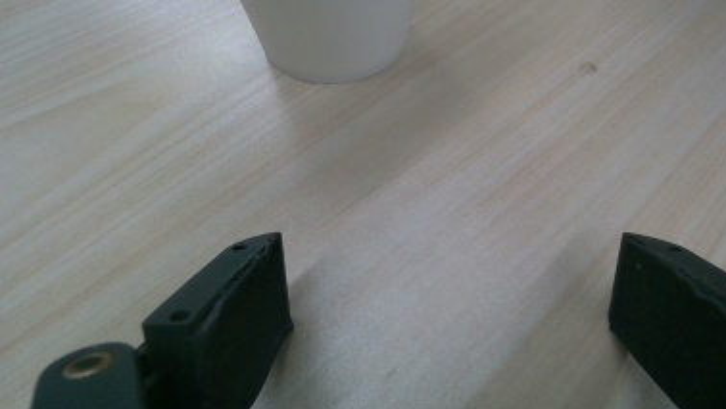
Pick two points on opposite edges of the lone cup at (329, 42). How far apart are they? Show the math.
Physical size ≈ 4.9 cm
Endpoints: (260, 42), (404, 42)
Size in pixels = 404 - 260 = 144 px
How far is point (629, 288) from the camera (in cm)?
8.5
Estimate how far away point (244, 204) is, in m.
0.124
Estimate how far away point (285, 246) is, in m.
0.117
